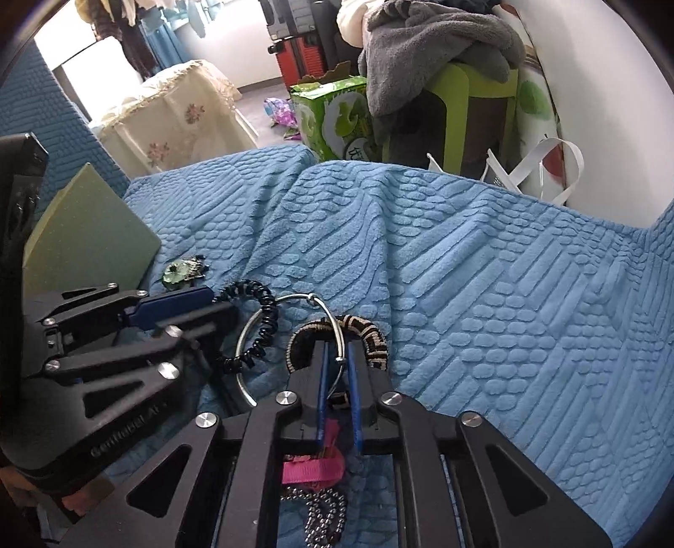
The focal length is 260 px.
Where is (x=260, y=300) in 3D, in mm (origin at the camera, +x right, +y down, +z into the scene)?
(-42, 11, 142)

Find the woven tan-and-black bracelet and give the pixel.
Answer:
[371,333]

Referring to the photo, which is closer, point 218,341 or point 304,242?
point 218,341

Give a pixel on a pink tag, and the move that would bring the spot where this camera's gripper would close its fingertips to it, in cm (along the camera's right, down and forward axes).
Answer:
(314, 470), offset (-1.0, 4.5, -4.0)

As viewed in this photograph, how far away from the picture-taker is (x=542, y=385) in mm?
101

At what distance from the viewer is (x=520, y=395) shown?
10.2 centimetres

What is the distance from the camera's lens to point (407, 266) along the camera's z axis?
14.9 cm

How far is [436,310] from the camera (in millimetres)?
134

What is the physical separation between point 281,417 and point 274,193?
6.92 inches

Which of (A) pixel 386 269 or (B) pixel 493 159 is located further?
(B) pixel 493 159

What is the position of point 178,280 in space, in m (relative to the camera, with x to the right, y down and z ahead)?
(-0.113, 0.000, 0.163)

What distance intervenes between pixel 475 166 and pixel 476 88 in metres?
0.170

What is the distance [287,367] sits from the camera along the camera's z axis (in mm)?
121

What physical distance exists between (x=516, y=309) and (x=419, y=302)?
6.3 cm

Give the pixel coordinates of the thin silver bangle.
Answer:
[327, 314]

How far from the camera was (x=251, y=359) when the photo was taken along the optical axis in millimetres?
126

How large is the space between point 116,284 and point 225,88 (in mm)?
671

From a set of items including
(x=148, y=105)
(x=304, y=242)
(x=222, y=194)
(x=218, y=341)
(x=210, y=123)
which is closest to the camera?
(x=218, y=341)

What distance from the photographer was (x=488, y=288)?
13.5 cm

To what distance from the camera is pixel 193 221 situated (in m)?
0.207
